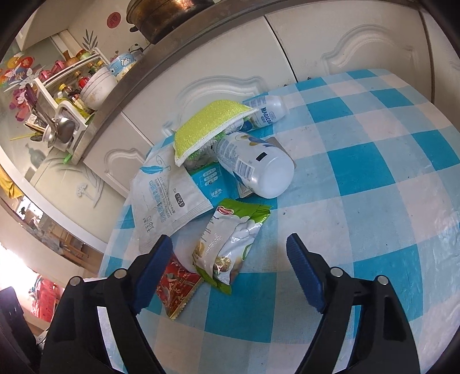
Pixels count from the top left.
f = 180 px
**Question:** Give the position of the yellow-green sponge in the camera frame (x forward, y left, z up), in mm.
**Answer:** 165, 12, 75

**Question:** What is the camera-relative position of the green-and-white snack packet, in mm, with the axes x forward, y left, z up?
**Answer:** 130, -3, -25

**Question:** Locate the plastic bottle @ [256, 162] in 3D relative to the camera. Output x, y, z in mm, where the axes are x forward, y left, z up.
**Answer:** 123, -18, 19

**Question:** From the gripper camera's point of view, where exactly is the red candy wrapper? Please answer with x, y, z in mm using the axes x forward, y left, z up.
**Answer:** 133, 46, -82

